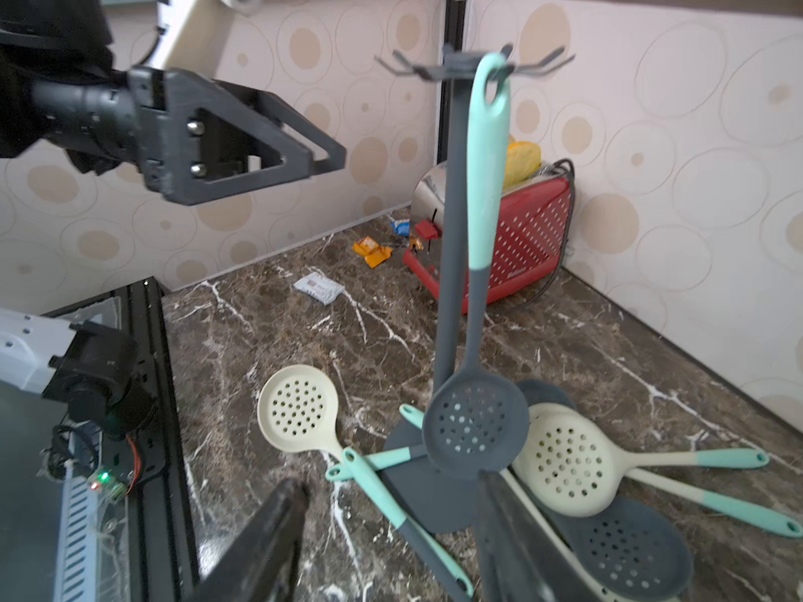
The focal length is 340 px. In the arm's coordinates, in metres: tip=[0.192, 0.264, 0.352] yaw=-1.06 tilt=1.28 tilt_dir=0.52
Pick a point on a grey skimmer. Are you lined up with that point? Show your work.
Grey skimmer: pixel (473, 425)
Going straight down, the gripper lands: below the picture
Gap right in the picture ≈ 0.075 m
Gap up in the picture ≈ 0.125 m
Picture right, in the arm's axes = (cos(yaw), sin(yaw)) = (cos(-1.06), sin(-1.06)) = (0.489, -0.872)
Picture up, in the arm's axes = (-sin(yaw), cos(yaw)) = (0.872, 0.489)
Move = gap right · picture right + gap up · picture up = 0.075 · (0.489, -0.872) + 0.125 · (0.872, 0.489) = (0.146, -0.004) m
Goal = tip + move = (0.192, 0.264) + (0.146, -0.004) = (0.338, 0.260) m
Distance to move = √(0.146² + (-0.004)²) = 0.146 m
Lined up (within 0.02 m)? 0.146 ≥ 0.02, so no
